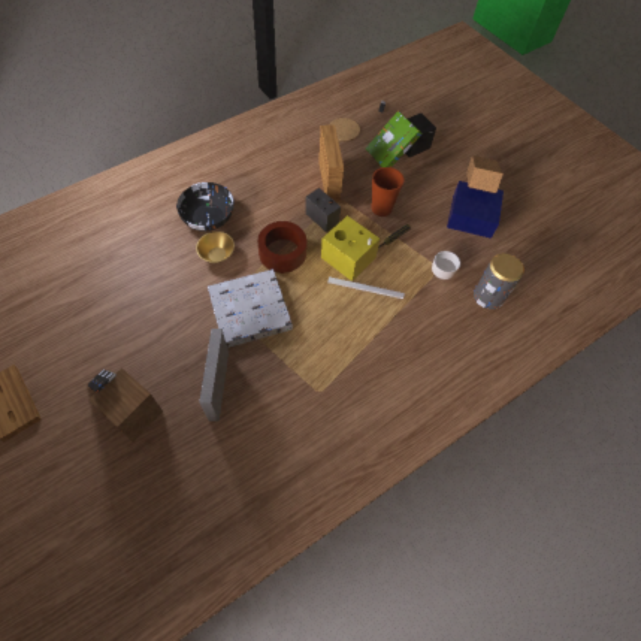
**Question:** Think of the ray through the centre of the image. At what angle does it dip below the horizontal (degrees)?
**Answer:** 63

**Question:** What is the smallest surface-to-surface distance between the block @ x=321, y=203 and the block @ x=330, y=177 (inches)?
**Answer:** 0.7

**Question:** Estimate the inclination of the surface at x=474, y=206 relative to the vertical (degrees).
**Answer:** 90

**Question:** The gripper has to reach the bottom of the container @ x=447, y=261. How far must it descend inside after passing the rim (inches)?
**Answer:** 0.9

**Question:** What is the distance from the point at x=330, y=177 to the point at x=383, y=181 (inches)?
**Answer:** 5.0

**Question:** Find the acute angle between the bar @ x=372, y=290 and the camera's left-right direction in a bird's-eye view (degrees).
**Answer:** 13

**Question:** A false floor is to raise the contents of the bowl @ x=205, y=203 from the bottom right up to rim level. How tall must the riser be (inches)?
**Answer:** 1.8

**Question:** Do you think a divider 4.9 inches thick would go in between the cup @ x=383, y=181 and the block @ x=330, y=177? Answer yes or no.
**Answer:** no

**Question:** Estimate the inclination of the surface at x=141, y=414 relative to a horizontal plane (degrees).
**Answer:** 89

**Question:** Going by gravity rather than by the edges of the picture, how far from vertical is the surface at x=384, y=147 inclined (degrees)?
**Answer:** 46

